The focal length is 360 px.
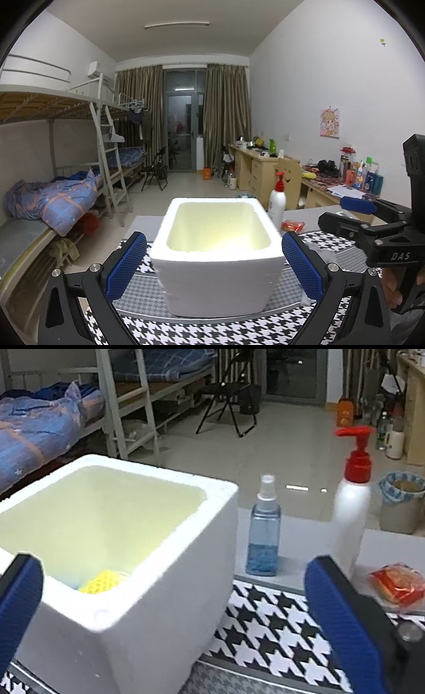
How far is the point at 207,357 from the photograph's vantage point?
3379mm

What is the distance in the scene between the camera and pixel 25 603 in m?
0.10

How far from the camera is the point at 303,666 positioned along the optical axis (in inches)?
12.92

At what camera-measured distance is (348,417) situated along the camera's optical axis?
310.8 centimetres

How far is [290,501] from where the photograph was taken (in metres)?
2.08

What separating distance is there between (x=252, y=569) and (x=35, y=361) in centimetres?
281.5

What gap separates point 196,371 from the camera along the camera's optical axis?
3257 mm

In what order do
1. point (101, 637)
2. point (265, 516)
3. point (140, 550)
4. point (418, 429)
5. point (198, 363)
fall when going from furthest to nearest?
point (198, 363) → point (418, 429) → point (265, 516) → point (140, 550) → point (101, 637)

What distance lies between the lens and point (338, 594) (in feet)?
0.32

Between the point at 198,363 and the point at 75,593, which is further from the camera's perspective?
the point at 198,363

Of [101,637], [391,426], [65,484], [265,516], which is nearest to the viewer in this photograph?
[101,637]

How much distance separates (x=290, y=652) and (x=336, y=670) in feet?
0.17

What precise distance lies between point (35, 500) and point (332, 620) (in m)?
0.28

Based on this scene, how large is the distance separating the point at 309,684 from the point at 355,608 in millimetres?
261

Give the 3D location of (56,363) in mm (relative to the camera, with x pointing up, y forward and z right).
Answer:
(1346, 2658, -1350)

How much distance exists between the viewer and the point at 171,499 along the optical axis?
0.32 m

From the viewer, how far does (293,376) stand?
146.20 inches

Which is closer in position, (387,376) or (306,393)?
(387,376)

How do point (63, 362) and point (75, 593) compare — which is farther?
point (63, 362)

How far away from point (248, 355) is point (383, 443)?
1328 millimetres

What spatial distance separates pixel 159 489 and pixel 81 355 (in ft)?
10.55

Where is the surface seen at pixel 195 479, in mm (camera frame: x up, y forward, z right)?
(37, 313, -15)

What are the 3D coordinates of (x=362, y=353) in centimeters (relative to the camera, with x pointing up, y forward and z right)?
(163.5, 311.9, 158.2)
